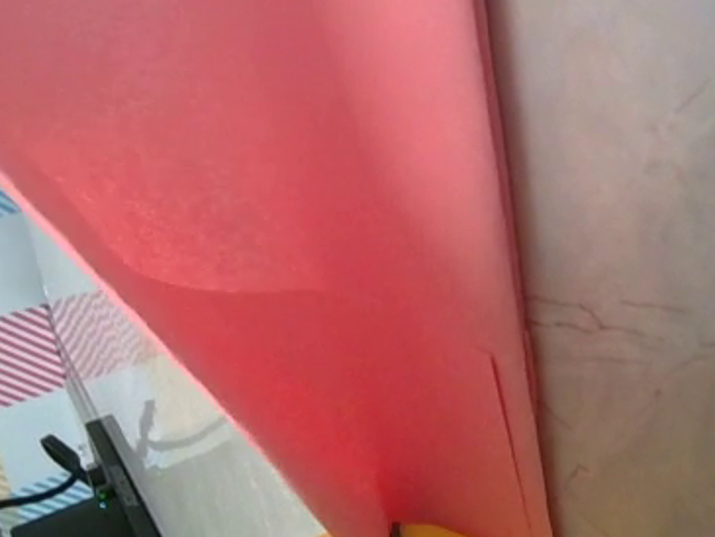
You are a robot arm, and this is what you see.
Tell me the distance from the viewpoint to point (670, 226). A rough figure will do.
53 millimeters.
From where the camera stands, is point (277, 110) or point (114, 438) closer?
Point (277, 110) sits closer.
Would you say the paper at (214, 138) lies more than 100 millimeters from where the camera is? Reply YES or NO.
NO
